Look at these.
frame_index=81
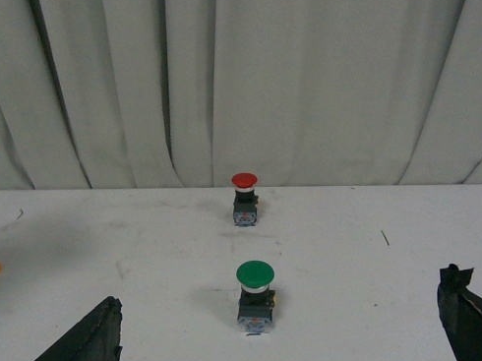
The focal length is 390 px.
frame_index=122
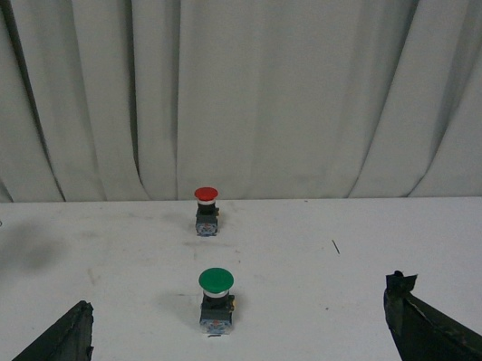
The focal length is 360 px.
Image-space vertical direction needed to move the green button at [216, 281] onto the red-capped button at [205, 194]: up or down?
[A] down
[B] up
[B] up
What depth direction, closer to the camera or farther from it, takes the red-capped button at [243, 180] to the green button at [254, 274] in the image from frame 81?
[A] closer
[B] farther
[A] closer
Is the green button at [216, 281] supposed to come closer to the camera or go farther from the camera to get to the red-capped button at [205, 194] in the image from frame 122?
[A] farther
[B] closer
[A] farther
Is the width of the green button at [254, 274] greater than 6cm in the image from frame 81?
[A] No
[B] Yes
[A] No
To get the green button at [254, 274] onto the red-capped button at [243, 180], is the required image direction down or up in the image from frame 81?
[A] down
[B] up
[B] up
